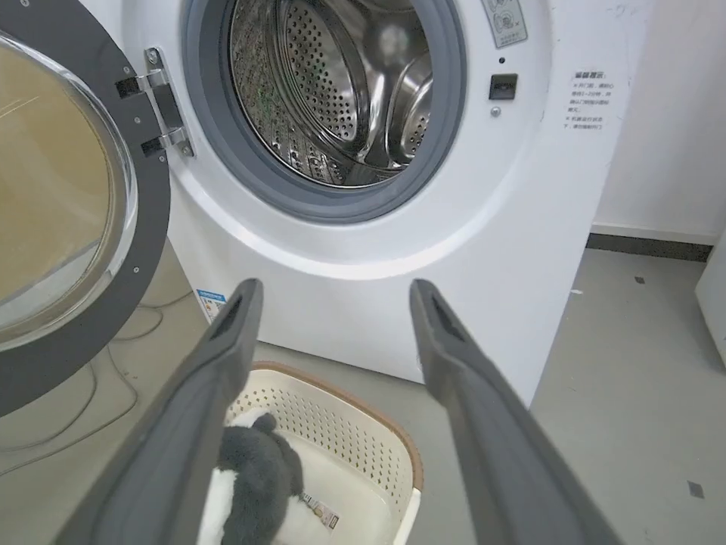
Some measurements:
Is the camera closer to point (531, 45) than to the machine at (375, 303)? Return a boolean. true
